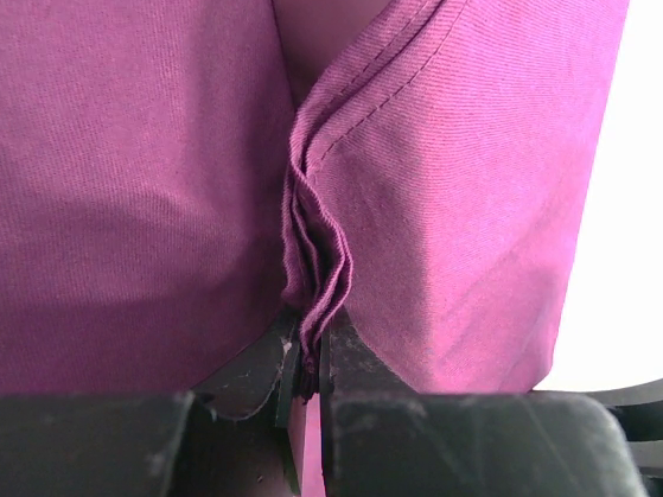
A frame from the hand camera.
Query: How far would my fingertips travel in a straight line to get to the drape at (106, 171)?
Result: 0.077 m.
